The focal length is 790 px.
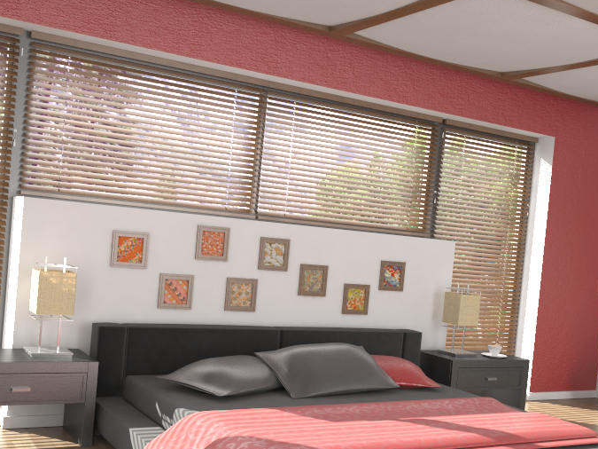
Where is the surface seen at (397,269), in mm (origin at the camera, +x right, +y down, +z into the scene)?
(670, 304, 5312)

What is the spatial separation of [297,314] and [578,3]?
2.43 meters

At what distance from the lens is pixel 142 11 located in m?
4.53

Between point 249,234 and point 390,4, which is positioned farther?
point 249,234

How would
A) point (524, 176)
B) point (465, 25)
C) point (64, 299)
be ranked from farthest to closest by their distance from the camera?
point (524, 176) > point (465, 25) > point (64, 299)

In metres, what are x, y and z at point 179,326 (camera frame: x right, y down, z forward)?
(-0.66, 0.57, 4.41)

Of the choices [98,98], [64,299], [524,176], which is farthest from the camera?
[524,176]

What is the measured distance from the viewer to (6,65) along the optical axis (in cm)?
437

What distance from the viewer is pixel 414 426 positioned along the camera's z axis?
331 cm

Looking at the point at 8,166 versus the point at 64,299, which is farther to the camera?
the point at 8,166

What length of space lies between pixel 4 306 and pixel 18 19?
59.8 inches

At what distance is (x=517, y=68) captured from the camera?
521 centimetres

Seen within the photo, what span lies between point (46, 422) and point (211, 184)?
169 centimetres

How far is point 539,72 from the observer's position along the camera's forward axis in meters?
5.19

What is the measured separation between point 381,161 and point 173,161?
1.52 meters

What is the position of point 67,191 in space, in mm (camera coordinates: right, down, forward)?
(-1294, -183, 4534)

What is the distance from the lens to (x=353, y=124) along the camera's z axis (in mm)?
5448

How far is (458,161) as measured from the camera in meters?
5.98

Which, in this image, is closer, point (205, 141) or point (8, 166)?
point (8, 166)

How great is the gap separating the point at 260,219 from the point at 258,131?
56cm

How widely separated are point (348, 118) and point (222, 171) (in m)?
0.99

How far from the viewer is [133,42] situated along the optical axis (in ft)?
14.8

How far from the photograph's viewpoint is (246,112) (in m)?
5.12
